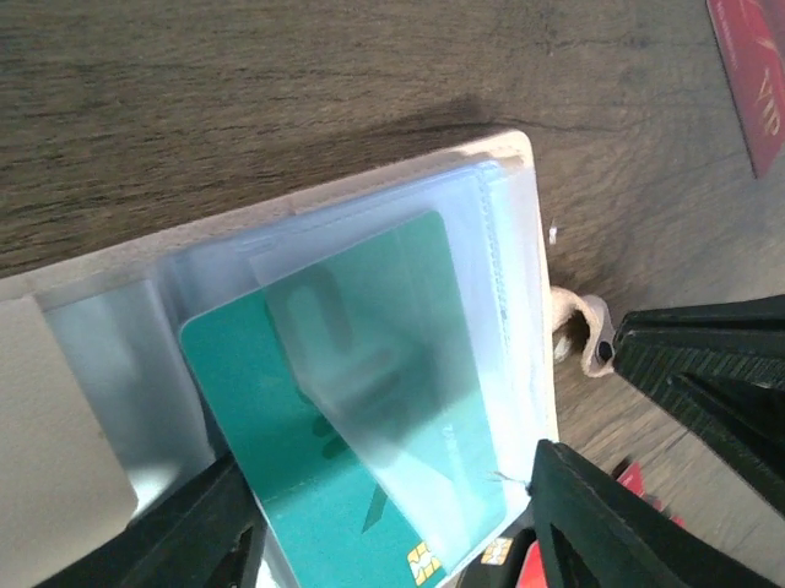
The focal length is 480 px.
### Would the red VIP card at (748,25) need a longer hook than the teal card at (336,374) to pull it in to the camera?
Yes.

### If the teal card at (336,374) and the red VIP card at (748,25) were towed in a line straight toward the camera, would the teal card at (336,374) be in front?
Yes.

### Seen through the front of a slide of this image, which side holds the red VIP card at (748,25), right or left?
Right.

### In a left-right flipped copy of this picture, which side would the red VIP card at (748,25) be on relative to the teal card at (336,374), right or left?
Left.

